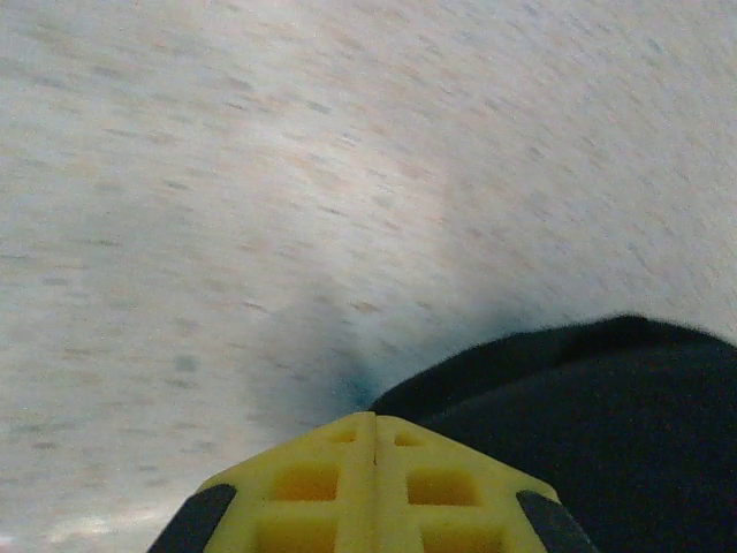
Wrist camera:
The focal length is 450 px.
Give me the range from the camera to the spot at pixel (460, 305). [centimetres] 18.2
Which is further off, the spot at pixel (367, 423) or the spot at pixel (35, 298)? spot at pixel (35, 298)
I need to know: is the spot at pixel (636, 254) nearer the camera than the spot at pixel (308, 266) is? No
